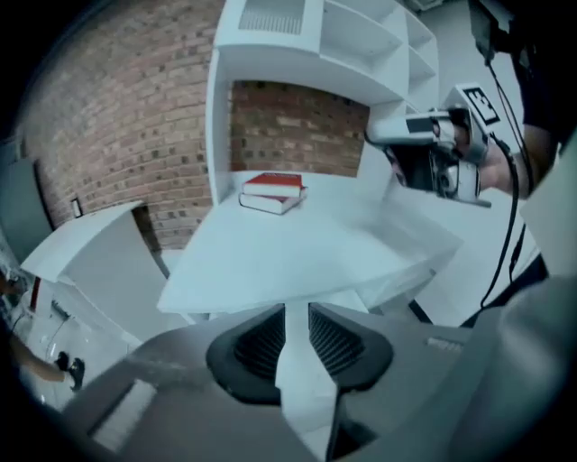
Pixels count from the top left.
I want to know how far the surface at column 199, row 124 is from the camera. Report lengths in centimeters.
It's about 45.7cm away.

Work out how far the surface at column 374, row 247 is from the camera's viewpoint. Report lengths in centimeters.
28.3cm or so.

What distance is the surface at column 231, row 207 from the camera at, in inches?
Approximately 15.8in.

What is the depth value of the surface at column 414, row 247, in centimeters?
About 29.4cm from the camera.

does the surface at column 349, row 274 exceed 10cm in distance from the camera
yep

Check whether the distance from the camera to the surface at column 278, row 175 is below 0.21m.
nope

